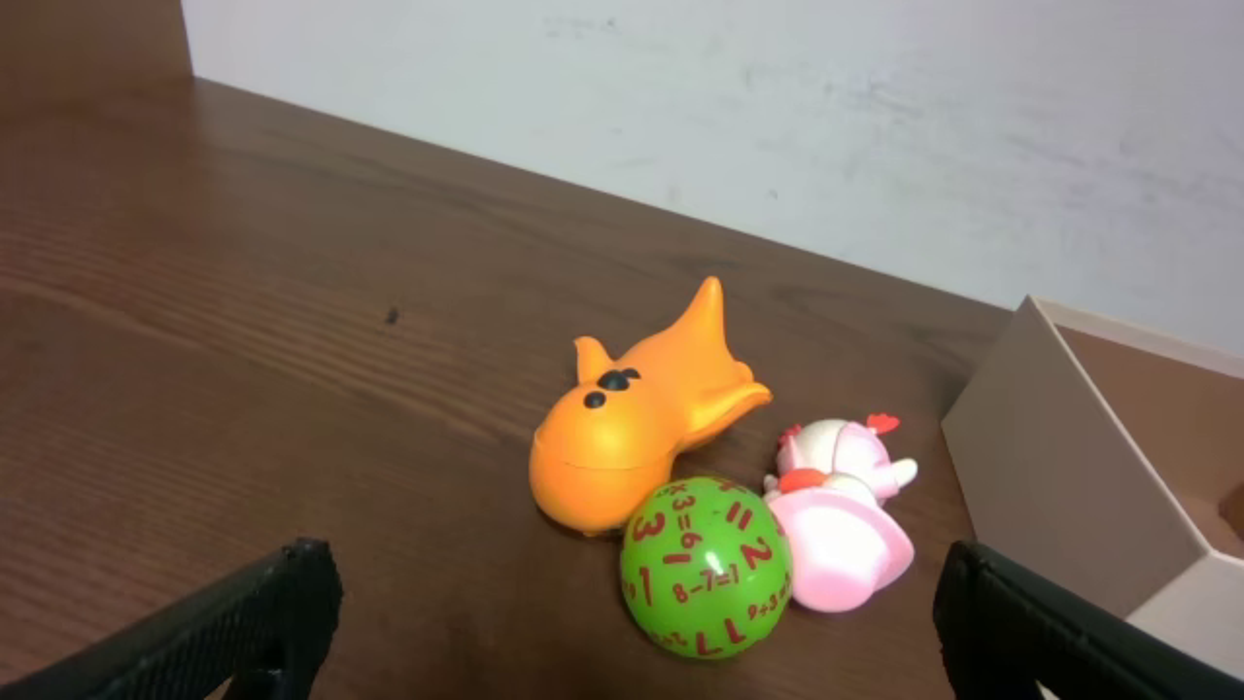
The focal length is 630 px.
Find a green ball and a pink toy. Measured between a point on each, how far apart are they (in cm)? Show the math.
Green ball: at (706, 551), depth ≈ 21.4 cm
Pink toy: at (852, 551), depth ≈ 24.9 cm
Gap in the image plane ≈ 6.3 cm
Depth gap = 24.9 - 21.4 = 3.5 cm
Distance = sqrt(gap in the image plane^2 + depth gap^2) = sqrt(6.3^2 + 3.5^2) = 7.2 cm
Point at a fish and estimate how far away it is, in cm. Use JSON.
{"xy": [654, 401], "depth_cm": 26.5}
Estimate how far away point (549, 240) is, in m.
0.507
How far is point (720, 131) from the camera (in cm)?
55.4
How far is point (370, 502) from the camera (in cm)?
27.4
